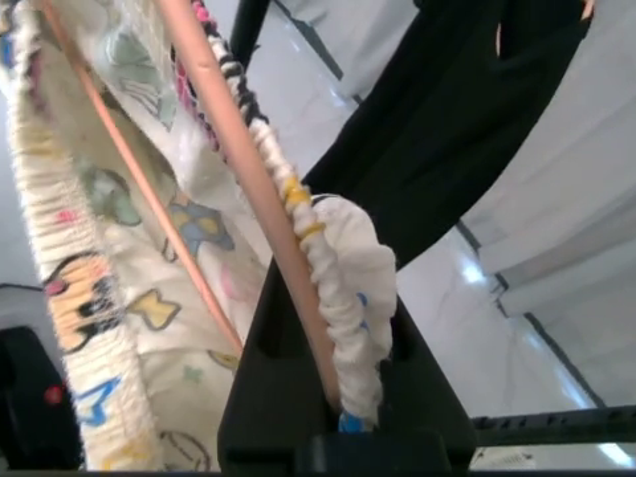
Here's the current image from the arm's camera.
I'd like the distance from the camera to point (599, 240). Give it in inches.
46.6
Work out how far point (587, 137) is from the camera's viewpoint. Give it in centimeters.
112.6
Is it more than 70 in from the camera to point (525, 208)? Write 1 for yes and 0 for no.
0
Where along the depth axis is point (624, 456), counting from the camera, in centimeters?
138.6
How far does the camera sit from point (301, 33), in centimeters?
167.8
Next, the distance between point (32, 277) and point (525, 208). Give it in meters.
1.342
